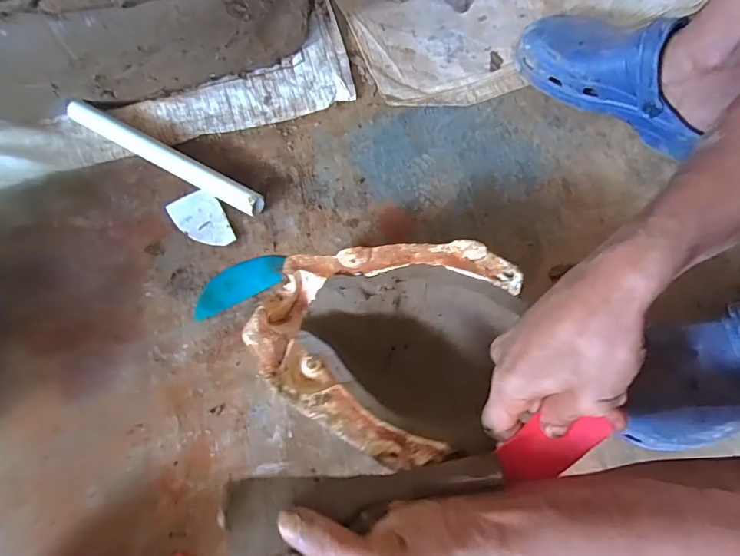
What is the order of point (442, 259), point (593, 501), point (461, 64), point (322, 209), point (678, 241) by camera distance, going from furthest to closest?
point (461, 64), point (322, 209), point (442, 259), point (593, 501), point (678, 241)

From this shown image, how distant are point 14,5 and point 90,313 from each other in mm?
301

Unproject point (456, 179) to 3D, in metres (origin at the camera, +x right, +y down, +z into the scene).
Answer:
(0.102, -0.116, 0.519)

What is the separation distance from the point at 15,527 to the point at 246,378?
234 millimetres

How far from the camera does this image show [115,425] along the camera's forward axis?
42.7 centimetres

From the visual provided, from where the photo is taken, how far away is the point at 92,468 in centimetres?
41.2

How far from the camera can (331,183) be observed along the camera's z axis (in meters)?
0.518

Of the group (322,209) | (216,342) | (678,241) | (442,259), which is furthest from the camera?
(322,209)

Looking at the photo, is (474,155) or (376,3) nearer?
(474,155)

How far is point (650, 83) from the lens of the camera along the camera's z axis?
46.7 centimetres

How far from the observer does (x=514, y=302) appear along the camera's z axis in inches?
14.60

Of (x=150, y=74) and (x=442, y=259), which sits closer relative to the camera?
(x=442, y=259)

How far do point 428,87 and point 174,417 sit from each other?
0.479 meters

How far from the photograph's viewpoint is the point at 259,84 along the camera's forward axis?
55.7 centimetres

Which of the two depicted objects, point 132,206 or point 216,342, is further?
point 132,206

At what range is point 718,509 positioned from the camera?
0.842 ft

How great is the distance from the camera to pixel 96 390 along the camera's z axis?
0.438m

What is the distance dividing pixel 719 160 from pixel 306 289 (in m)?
0.330

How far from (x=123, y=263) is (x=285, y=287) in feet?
0.643

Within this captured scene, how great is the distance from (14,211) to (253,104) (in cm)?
30.1

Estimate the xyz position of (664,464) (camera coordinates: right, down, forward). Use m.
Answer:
(0.200, 0.126, 0.299)

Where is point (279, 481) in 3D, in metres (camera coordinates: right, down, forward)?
(-0.058, 0.129, 0.279)

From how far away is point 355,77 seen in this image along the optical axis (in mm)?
565
